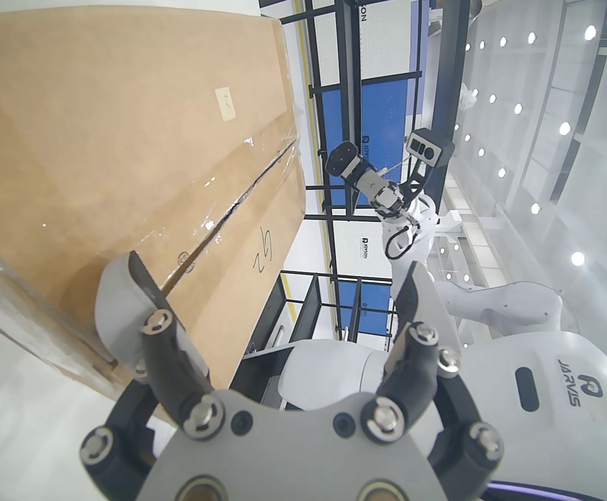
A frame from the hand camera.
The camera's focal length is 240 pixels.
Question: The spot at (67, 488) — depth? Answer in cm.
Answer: Roughly 19.8 centimeters from the viewpoint.

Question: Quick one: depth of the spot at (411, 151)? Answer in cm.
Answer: The camera is 39.3 centimeters from the spot at (411, 151).

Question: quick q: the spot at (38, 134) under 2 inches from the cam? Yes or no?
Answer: no

